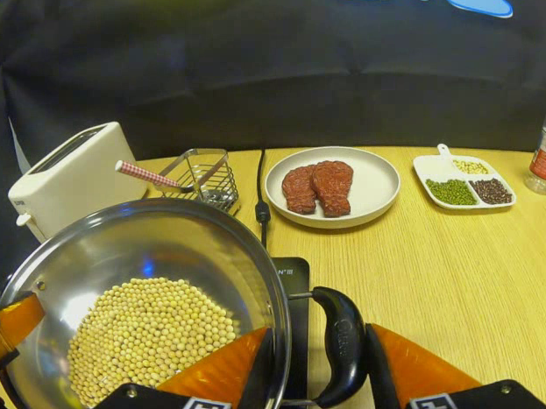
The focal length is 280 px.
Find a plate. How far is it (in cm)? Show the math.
Location: (375, 186)
Opposite edges: (265, 187), (399, 187)
Apparent size = 399 - 265 = 134 px
Actual size: about 20.3 cm
Distance = focal length * actual size / apparent size = 280 * 20.3 / 134 = 42.4 cm
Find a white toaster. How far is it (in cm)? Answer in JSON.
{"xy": [75, 177], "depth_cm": 26.6}
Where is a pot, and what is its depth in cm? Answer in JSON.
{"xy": [173, 238], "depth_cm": 22.6}
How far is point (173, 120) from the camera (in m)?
0.532
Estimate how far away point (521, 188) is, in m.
0.413
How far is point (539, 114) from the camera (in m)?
0.436
